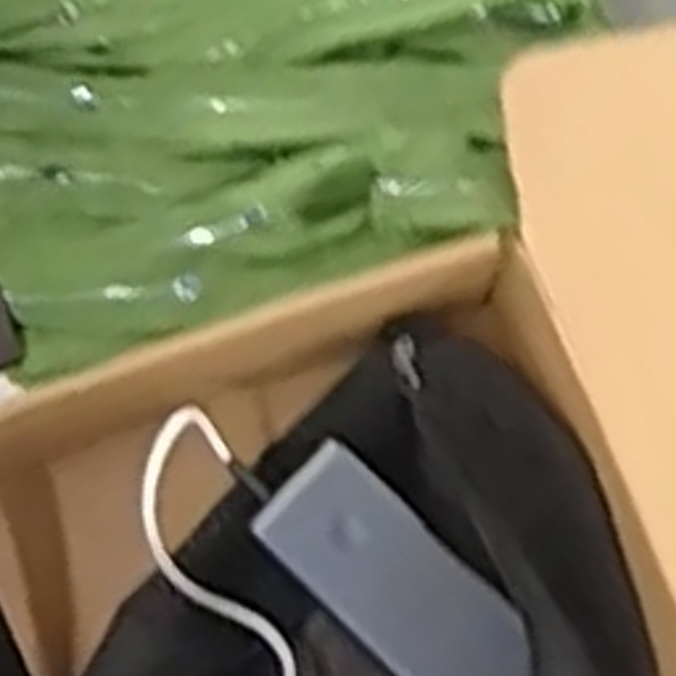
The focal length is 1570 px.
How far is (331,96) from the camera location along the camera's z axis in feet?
2.18

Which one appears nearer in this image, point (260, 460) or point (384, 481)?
point (384, 481)

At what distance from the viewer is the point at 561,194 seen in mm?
614

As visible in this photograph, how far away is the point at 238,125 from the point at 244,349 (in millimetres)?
122

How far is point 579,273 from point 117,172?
7.88 inches

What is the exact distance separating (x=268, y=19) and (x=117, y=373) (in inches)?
6.85

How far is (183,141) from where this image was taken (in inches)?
26.29

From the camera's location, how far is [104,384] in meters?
0.57

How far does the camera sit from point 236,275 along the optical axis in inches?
25.56

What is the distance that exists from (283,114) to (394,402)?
0.14 metres

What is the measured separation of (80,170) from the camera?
66.5 cm

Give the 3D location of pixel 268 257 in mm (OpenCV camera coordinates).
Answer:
(-29, -33, 651)

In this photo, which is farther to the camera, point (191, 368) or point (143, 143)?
point (143, 143)

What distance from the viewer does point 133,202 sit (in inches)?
26.09

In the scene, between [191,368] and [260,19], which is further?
[260,19]

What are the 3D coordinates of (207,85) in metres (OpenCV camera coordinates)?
(-0.055, -0.106, 0.664)

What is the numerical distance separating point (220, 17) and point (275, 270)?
107 mm

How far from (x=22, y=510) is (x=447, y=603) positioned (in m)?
0.19

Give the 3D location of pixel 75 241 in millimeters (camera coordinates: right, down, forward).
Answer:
(-111, -41, 664)

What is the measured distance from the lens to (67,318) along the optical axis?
653 millimetres

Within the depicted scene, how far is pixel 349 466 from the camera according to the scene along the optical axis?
0.58m
